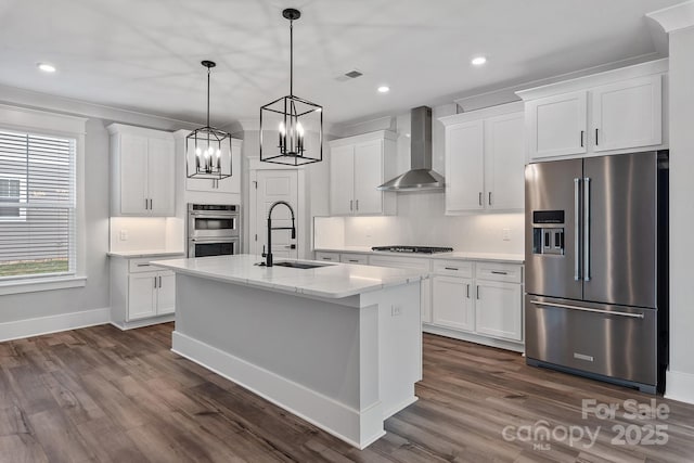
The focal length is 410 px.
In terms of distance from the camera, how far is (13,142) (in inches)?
177

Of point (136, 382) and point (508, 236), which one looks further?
point (508, 236)

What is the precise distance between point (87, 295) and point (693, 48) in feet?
21.1

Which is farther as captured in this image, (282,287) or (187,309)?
(187,309)

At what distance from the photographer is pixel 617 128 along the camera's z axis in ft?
10.6

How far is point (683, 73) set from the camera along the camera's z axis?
285 cm

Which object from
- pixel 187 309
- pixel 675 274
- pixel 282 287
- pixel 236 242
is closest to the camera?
pixel 282 287

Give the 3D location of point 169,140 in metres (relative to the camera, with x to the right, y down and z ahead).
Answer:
(-2.38, -1.22, 5.47)

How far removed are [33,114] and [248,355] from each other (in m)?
3.84

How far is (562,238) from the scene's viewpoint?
3408mm

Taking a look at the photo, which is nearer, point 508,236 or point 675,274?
point 675,274

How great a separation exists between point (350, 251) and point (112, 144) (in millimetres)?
3334

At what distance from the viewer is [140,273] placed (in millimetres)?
4980

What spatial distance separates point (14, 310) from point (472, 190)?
5291 mm

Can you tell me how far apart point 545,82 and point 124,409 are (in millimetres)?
4673

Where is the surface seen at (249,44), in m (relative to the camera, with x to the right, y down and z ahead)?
(-0.80, -1.53, 3.34)

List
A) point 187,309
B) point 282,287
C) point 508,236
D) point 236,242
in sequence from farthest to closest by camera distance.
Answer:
point 236,242 > point 508,236 > point 187,309 > point 282,287

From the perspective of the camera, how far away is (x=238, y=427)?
8.32ft

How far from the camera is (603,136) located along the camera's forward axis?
330 cm

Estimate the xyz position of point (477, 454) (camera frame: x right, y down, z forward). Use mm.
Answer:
(712, 1217, 2217)

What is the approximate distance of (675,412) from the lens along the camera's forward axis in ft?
8.86

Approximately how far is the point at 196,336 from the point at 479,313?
280cm

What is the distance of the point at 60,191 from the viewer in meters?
4.86
